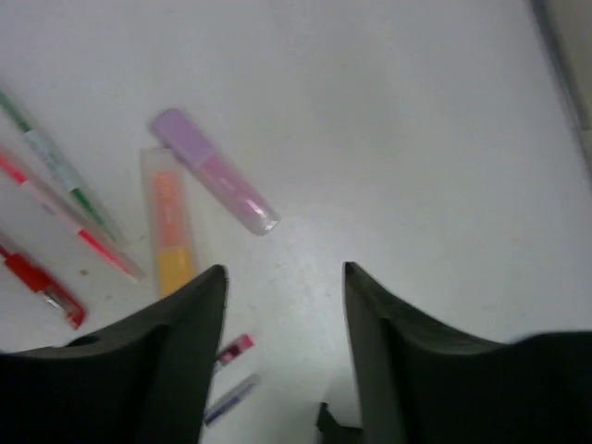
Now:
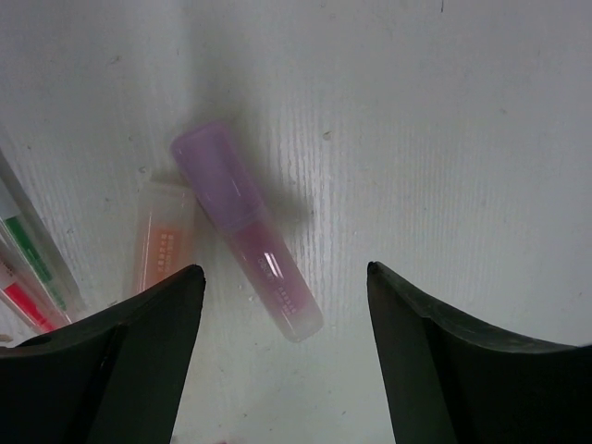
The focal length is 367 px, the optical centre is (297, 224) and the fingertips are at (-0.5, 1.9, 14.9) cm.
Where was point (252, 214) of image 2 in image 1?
[207, 151]
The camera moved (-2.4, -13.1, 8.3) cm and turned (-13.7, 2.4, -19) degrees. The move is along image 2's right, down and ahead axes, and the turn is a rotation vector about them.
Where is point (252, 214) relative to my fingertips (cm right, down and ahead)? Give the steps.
Match in image 1: (207, 151)
Lens distortion: small
Without the rotation = (207, 151) rotated by (13.7, -2.4, 19) degrees = (229, 22)
Shift in y = 22 - 214 = -192 px
Pixels from centre = 22 - 224 = -202 px
Depth = (focal length * move down - pixels from centre * move ahead) / shift = (367 * (-13.1) - (-202) * 8.3) / (-192) = (-4807.7 - (-1676.6)) / (-192) = -3131.1 / (-192) = 16.3 cm
Right of the camera = (x - centre x) * depth / focal length = (252 - 297) * 16.3 / 367 = -2.0 cm
Down from the camera = (y - centre y) * depth / focal length = (214 - 224) * 16.3 / 367 = -0.4 cm
Offset = (right, down, depth) - fingertips = (-2.0, -0.4, 16.3) - (-0.5, 1.9, 14.9) = (-1.5, -2.3, 1.4) cm
Would the fingertips close on that exact spot? no
